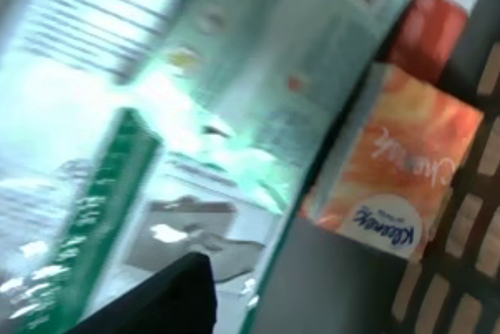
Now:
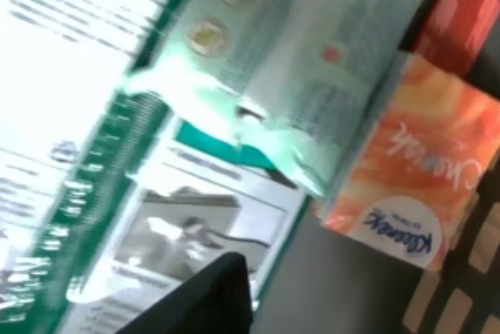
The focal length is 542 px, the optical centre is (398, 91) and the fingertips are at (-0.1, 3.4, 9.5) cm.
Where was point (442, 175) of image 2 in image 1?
[421, 173]
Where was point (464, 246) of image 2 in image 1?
[441, 236]
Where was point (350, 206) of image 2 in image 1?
[339, 205]
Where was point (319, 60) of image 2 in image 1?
[283, 88]
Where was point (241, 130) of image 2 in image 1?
[207, 149]
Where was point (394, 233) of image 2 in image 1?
[380, 228]
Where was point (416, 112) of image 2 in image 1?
[395, 117]
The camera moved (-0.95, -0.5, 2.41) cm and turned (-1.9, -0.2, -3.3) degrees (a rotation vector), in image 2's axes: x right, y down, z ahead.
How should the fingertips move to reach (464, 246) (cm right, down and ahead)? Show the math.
In image 1: (441, 236)
Lens distortion: small
Corrected for the turn = (441, 236) rotated by (1.9, 0.2, 3.3) degrees = (435, 219)
Shift in x = 435 - 464 = -29 px
Pixels from centre = 435 - 398 = 37 px
Depth = (focal length * move right - pixels from centre * move ahead) / shift = (542 * (-0.95) - 37 * 2.41) / (-29) = (-514.9 - 89.17) / (-29) = -604.07 / (-29) = 20.8 cm
Right of the camera = (x - centre x) * depth / focal length = (464 - 398) * 20.8 / 542 = 2.5 cm
Down from the camera = (y - centre y) * depth / focal length = (246 - 91) * 20.8 / 542 = 5.9 cm
From the fingertips = (right, down, depth) - fingertips = (2.5, 5.9, 20.8) - (-0.1, 3.4, 9.5) = (2.6, 2.5, 11.3) cm
Between the fingers? no
